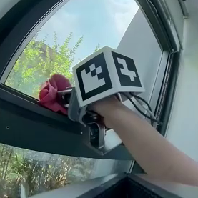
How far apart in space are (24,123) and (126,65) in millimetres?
209

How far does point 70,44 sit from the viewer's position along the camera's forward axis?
34.1cm

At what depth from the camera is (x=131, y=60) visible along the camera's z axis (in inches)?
6.42

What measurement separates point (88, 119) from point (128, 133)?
0.072 metres

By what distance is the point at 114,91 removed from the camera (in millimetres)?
127

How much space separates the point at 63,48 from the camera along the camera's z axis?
0.327 meters

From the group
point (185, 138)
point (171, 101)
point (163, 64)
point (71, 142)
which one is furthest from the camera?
point (163, 64)

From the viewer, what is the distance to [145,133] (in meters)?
0.139

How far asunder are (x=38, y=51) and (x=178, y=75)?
80.0cm

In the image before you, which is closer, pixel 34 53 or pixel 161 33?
pixel 34 53

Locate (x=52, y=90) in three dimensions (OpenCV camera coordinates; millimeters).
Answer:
(-99, -20, 234)

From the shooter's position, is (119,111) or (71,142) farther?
(71,142)

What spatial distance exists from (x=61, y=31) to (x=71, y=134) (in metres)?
0.302

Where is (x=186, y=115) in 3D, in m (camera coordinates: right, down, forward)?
(0.504, 0.078, 0.488)

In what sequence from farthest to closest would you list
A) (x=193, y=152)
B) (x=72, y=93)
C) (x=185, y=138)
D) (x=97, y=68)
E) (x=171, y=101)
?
(x=171, y=101) > (x=185, y=138) > (x=193, y=152) > (x=72, y=93) > (x=97, y=68)

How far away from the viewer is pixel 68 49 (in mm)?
338

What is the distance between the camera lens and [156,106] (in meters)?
0.589

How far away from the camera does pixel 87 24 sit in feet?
1.213

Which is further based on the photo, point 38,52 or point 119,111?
point 38,52

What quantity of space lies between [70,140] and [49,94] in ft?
0.381

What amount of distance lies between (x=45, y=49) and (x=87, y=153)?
1.027 ft

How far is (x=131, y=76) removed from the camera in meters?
0.148

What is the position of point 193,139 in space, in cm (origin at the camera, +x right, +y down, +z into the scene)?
(49.5, 20.0, 39.8)
